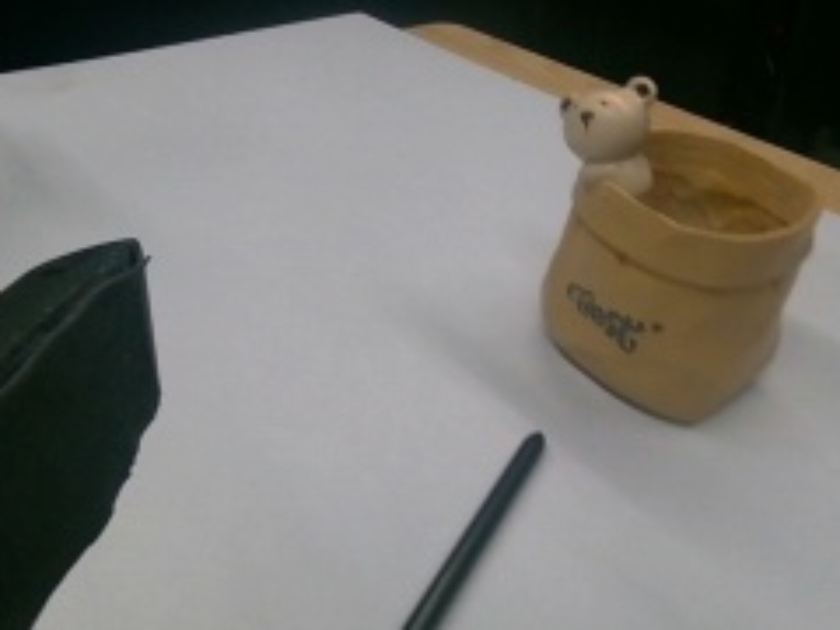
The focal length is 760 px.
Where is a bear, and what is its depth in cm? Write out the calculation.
Pixel: (603, 113)
Edges: (609, 89), (609, 180)
Span in the image = 180 − 89 = 91 px
Physical span ≈ 2.9 cm
Distance from the camera = focal length × physical span / span in the image = 760 × 2.9 / 91 = 24.2 cm
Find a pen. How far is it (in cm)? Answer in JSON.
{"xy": [449, 575], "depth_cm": 20.2}
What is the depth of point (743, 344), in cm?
24.6
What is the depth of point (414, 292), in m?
0.322
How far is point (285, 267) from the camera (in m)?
0.333
